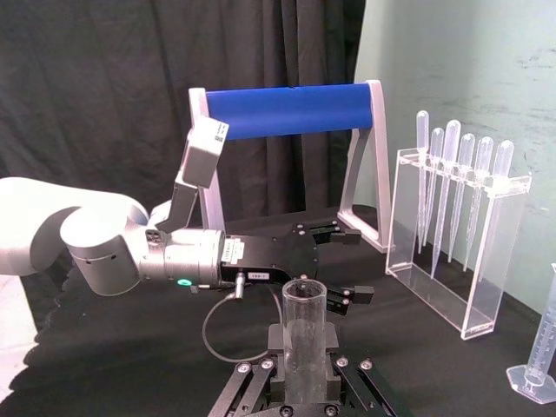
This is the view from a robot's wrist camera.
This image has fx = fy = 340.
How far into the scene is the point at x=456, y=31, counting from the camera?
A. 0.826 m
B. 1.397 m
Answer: A. 0.826 m
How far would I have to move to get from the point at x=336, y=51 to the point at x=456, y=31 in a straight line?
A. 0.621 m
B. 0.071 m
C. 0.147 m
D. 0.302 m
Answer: D. 0.302 m
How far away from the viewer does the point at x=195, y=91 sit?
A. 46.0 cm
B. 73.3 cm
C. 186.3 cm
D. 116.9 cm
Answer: A. 46.0 cm
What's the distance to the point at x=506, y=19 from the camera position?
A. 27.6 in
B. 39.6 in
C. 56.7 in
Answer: A. 27.6 in
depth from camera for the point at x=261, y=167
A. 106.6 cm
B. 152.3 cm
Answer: A. 106.6 cm
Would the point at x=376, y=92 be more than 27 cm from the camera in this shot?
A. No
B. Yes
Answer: B. Yes
